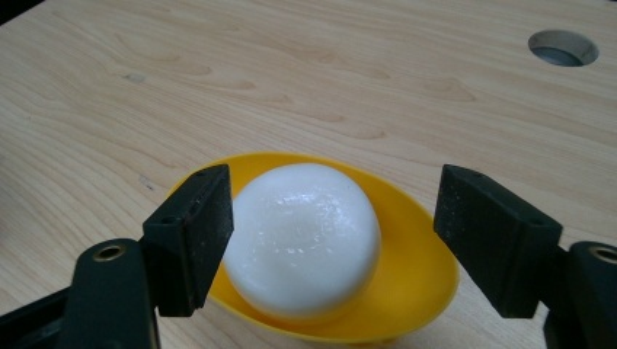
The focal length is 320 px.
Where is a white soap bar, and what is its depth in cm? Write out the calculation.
Position in the image: (303, 252)
Endpoints: (290, 319), (316, 164)
Span in the image = √((316 - 290)² + (319 - 164)²) = 157 px
Physical span ≈ 6.3 cm
Depth = focal length × physical span / span in the image = 320 × 6.3 / 157 = 12.8 cm
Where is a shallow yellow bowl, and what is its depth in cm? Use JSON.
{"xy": [405, 297], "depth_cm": 12.6}
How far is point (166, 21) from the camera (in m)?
0.339
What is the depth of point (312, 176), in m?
0.136
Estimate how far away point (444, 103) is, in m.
0.236
